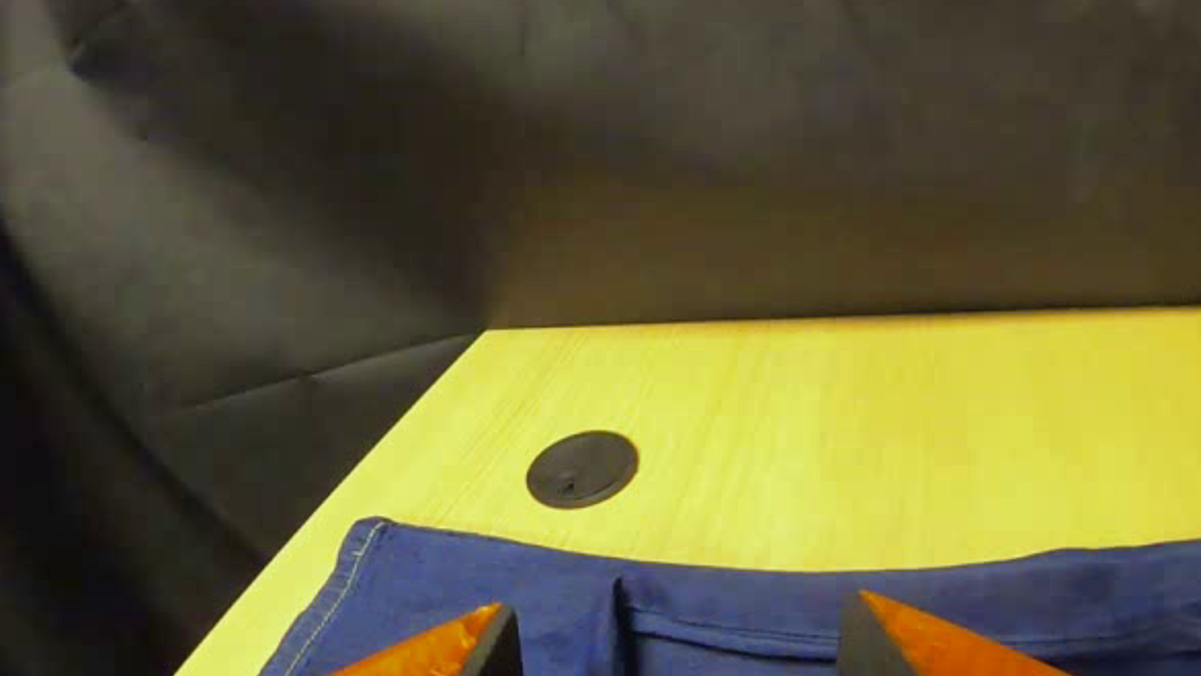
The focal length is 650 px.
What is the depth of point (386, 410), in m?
0.456
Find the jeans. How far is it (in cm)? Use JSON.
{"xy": [1001, 621], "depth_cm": 16.8}
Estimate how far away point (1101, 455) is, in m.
0.230
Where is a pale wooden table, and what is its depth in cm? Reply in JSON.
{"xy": [1001, 418], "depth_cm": 26.7}
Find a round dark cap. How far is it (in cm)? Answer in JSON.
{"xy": [585, 472], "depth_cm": 29.9}
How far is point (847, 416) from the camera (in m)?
0.294
